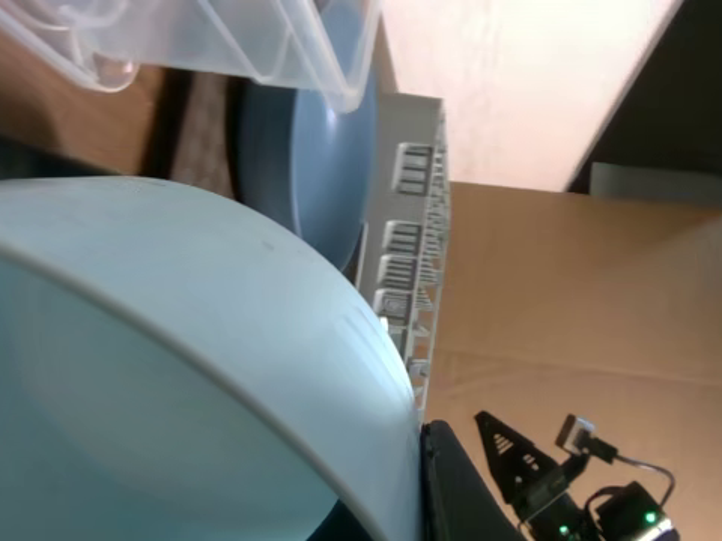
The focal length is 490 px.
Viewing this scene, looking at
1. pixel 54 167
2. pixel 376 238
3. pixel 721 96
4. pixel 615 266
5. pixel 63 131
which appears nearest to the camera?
pixel 54 167

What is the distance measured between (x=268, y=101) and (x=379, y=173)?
0.283 meters

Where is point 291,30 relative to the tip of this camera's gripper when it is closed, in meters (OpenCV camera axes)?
(-0.029, -0.106, 0.054)

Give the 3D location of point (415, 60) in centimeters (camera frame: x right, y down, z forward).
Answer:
(8.6, -32.4, 74.9)

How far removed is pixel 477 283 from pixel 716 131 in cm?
56.2

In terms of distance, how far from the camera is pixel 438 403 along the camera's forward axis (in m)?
1.091

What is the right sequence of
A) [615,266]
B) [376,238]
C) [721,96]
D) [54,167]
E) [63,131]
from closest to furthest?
[54,167] → [63,131] → [376,238] → [721,96] → [615,266]

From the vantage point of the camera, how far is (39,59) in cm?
18.1

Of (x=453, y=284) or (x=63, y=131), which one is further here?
(x=453, y=284)

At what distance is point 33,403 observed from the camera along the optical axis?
122 millimetres

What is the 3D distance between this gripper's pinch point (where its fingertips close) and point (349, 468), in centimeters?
4.0

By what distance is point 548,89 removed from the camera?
2.533ft

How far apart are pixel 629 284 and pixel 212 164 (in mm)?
1041

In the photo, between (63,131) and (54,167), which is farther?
(63,131)

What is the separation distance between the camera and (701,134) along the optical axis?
86.3 cm

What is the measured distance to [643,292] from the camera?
1.052 m

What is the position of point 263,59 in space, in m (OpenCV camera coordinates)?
(-0.032, -0.071, 0.167)

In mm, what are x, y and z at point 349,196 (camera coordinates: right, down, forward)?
(-9, -69, 460)

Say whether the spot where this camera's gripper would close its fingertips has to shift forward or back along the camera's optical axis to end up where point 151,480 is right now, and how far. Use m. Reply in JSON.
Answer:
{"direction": "forward", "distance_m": 0.036}

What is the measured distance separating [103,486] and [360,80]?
152 millimetres

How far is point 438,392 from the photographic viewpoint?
109.5 cm

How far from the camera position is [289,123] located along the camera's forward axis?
0.948 feet

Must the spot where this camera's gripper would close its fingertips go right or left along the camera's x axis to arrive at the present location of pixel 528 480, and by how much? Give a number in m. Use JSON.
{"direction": "right", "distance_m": 0.162}

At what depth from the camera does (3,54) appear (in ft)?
0.555

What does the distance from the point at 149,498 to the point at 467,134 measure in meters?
0.927

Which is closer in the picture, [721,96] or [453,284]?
[721,96]

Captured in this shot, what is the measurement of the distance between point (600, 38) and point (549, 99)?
0.531 feet
